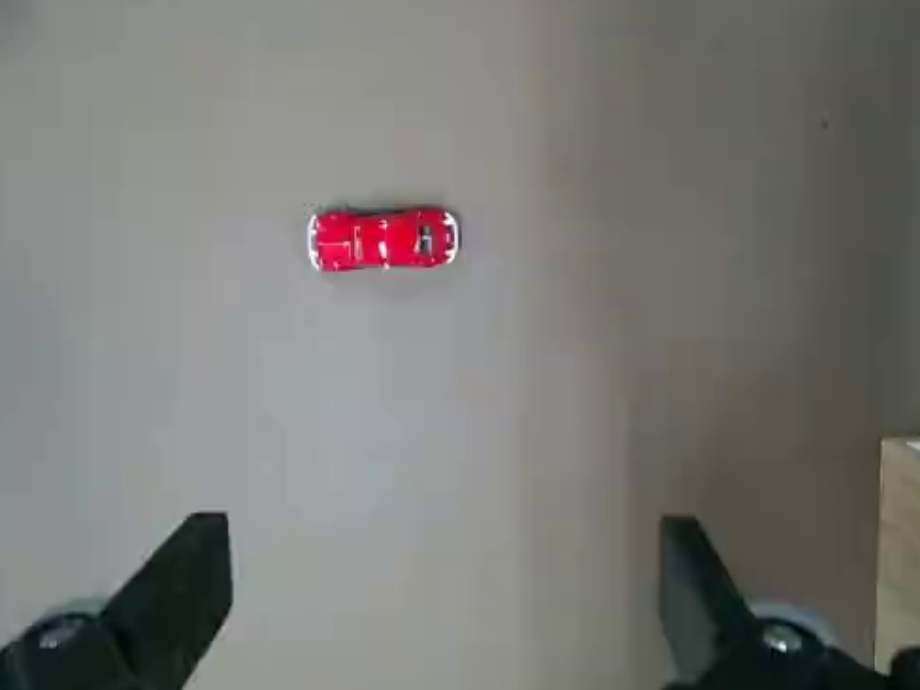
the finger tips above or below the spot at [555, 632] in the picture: Above
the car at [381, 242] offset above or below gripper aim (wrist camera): Up 0.035 meters
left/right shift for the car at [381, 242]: Left 0.080 meters
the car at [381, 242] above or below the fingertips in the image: Above
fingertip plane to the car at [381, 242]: 0.415 meters
